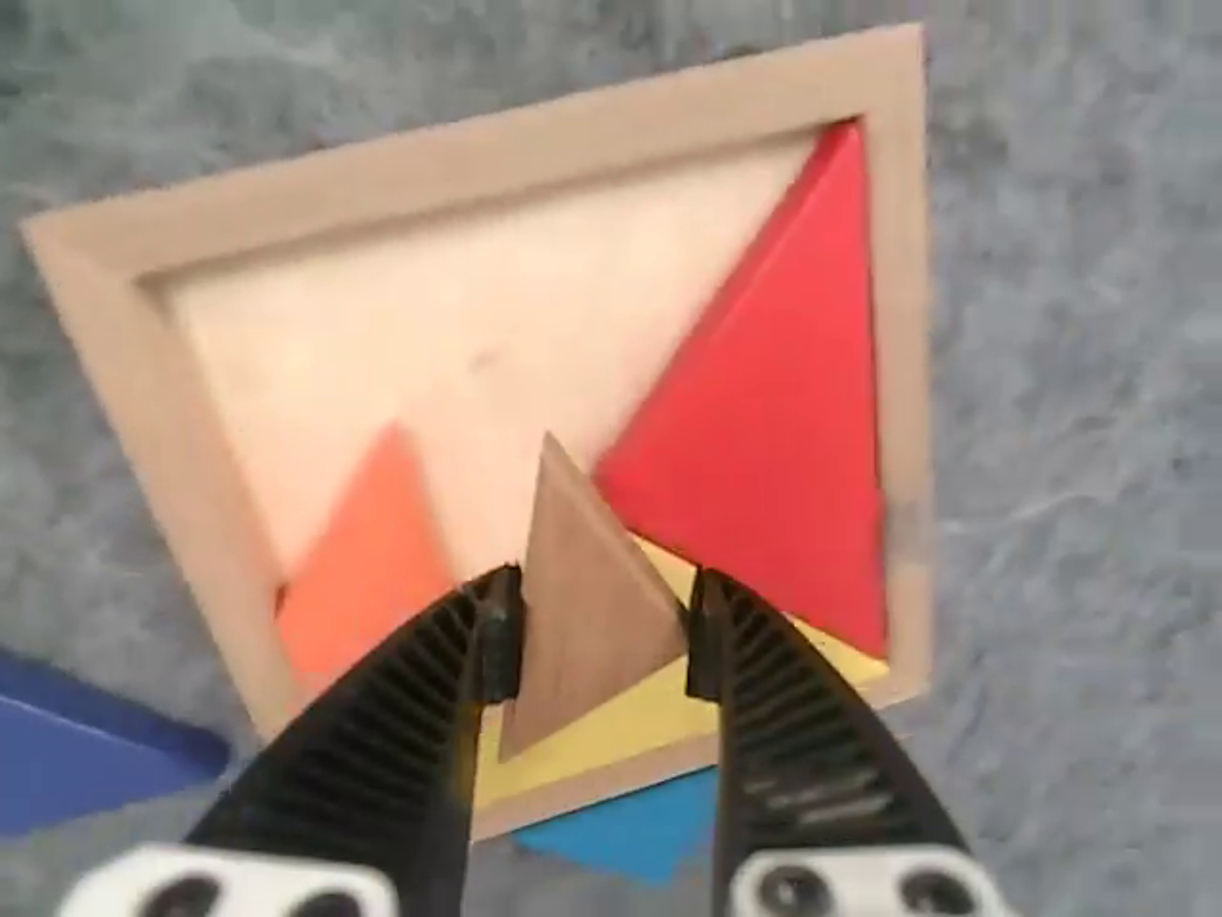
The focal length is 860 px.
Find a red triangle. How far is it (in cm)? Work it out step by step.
Location: (764, 421)
Endpoints: (642, 401), (875, 390)
Size in pixels = sqrt((875 - 642)^2 + (401 - 390)^2) = 233 px
Real size ≈ 3.9 cm
Depth = focal length * real size / size in pixels = 860 * 3.9 / 233 = 14.4 cm
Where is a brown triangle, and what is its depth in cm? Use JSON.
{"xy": [579, 640], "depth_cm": 12.3}
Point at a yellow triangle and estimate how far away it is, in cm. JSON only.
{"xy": [621, 736], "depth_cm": 15.7}
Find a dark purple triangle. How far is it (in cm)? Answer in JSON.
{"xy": [77, 736], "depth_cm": 13.1}
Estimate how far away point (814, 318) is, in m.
0.13
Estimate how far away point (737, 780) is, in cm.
8.7
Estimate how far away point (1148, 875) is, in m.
0.23
